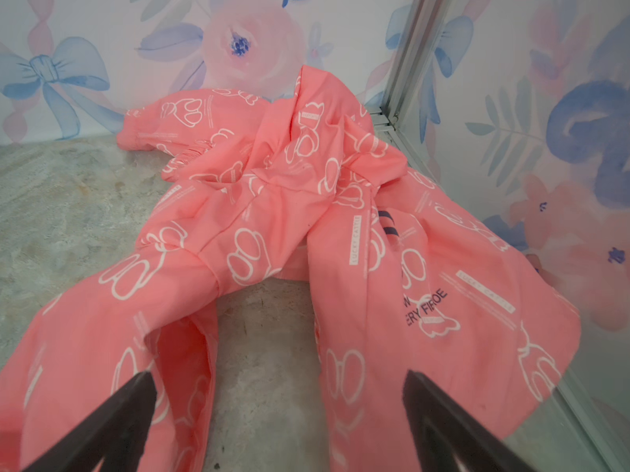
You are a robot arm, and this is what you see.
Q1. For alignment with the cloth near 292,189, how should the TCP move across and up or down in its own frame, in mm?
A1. right: 12, up: 23

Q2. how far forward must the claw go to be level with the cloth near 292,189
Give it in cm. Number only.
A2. 14.2

